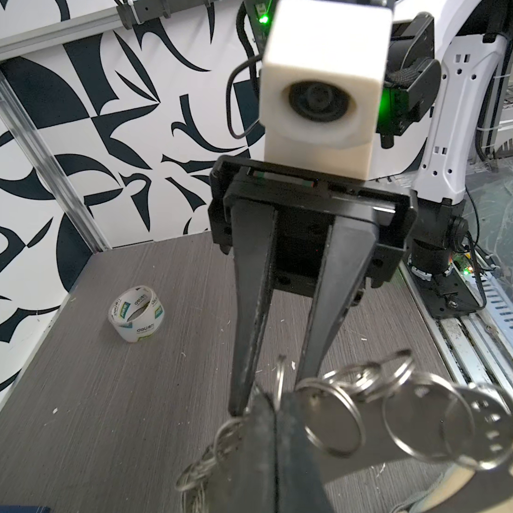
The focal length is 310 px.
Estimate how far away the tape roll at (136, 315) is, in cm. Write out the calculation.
True size: about 10.0 cm
Edges: (122, 293), (152, 334)
Apparent size = sqrt((152 - 122)^2 + (334 - 293)^2) = 51 px
Depth = focal length * true size / apparent size = 310 * 10.0 / 51 = 60.8 cm
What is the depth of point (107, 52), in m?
0.617
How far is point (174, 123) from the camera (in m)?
0.699
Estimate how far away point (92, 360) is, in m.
0.558
